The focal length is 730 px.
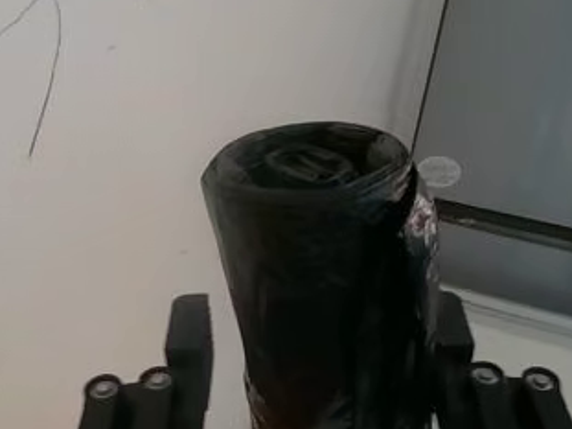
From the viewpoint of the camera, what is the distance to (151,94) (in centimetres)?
58.8

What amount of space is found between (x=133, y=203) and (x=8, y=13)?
0.20 meters

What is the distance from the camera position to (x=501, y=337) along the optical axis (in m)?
1.01

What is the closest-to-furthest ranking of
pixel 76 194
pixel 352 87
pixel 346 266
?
1. pixel 346 266
2. pixel 76 194
3. pixel 352 87

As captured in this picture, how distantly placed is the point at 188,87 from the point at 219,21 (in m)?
0.07

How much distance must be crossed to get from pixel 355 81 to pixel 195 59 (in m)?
0.40

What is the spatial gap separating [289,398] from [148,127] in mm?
471

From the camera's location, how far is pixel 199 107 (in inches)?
25.82

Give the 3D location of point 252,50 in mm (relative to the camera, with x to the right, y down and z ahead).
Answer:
(-32, -158, 715)

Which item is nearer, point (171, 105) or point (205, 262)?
point (171, 105)

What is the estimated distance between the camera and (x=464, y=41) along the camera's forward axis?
1217 millimetres

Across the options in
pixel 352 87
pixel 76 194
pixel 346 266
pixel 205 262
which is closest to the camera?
pixel 346 266

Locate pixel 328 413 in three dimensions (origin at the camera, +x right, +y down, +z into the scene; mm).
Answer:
(9, 43, 154)

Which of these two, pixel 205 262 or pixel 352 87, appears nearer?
pixel 205 262

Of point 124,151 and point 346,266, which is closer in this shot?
point 346,266

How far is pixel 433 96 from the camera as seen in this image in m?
1.24

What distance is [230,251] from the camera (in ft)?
0.49

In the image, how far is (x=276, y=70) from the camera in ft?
2.52

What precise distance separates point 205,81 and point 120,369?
0.27m

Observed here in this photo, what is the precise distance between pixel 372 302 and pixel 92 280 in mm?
472

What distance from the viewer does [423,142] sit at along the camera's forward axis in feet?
4.13

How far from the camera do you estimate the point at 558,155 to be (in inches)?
46.60

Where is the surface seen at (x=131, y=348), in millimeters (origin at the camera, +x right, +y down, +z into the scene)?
(-142, 124, 661)
